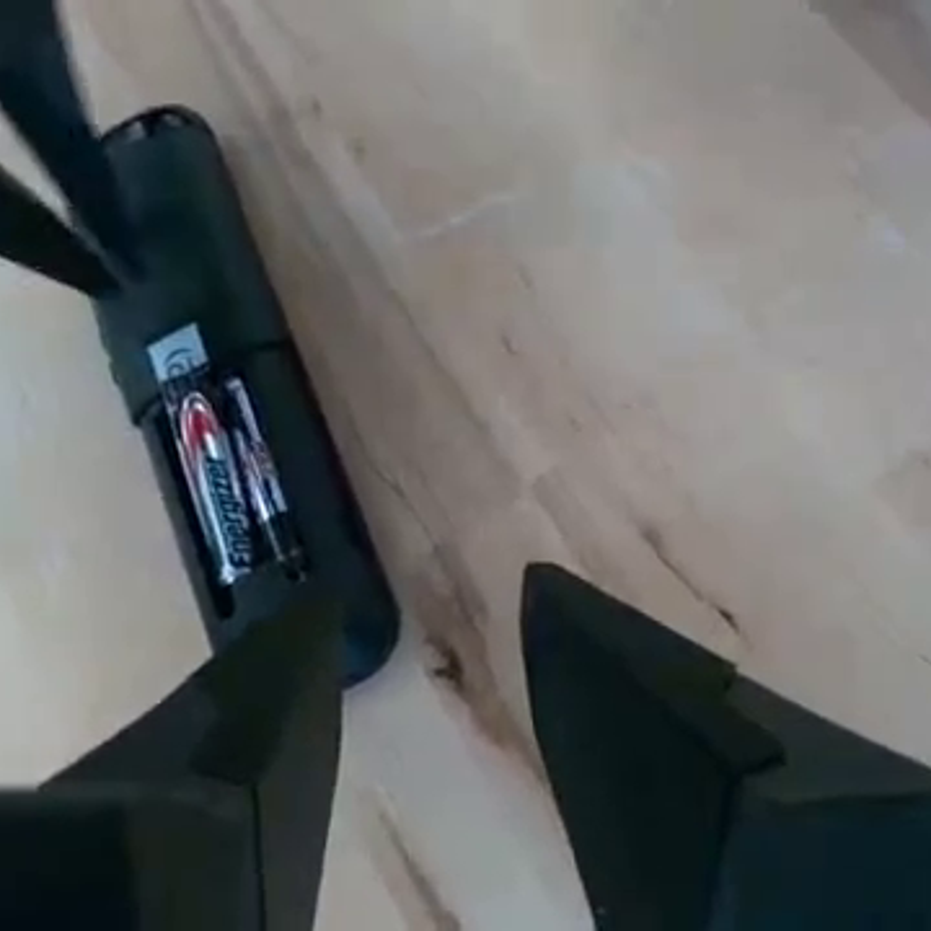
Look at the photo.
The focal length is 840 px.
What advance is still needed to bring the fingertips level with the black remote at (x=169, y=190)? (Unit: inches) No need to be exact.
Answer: 4 in
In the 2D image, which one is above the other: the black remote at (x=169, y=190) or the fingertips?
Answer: The black remote at (x=169, y=190)
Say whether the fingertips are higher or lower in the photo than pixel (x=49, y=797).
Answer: Higher
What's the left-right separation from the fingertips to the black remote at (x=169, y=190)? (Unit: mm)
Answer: Left: 53 mm
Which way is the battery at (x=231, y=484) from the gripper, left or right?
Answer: Left
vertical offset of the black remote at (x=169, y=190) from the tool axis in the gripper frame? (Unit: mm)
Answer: Up: 48 mm
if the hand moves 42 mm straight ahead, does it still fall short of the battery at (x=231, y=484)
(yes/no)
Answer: Yes
